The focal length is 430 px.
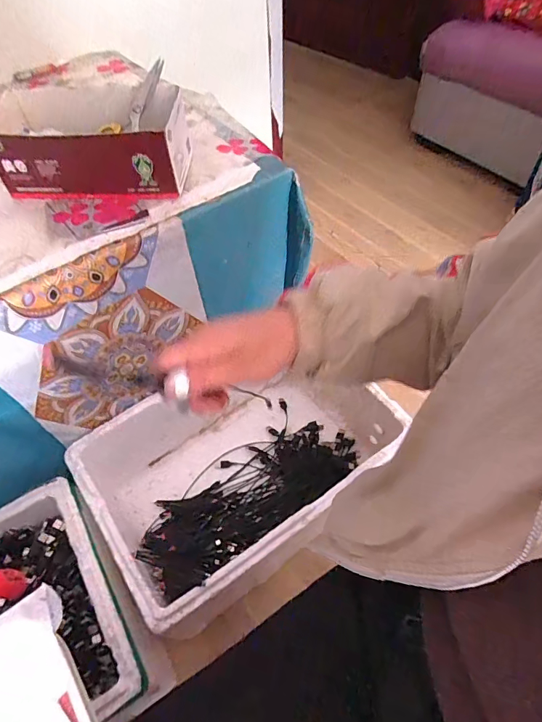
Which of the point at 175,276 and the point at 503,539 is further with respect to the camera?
the point at 175,276

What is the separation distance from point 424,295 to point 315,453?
58.0cm

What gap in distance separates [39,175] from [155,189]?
159mm

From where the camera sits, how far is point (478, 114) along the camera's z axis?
1399mm

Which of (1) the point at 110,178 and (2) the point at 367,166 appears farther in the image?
(2) the point at 367,166

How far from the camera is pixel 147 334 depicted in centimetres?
70.6

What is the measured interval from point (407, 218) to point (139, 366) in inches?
40.72

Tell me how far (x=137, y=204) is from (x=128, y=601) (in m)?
0.563

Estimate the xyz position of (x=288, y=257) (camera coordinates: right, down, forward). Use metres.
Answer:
(0.029, -0.178, 0.756)

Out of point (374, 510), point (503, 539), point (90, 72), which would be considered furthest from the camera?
point (90, 72)

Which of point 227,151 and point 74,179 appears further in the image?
point 227,151

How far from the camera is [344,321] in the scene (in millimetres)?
340

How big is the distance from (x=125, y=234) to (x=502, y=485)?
530mm

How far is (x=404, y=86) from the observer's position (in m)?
1.630

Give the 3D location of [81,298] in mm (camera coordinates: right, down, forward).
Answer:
(-254, -83, 577)

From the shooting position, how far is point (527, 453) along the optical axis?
0.681 feet

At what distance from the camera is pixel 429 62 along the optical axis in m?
1.302

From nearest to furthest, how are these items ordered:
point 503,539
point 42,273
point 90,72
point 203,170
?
1. point 503,539
2. point 42,273
3. point 203,170
4. point 90,72

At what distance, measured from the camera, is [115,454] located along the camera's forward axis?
2.928 ft

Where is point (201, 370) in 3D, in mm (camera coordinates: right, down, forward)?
(-53, 7, 331)

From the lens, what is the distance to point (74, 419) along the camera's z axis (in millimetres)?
734

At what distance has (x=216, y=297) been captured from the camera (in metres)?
0.726

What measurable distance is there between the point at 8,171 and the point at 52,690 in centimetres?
61.6
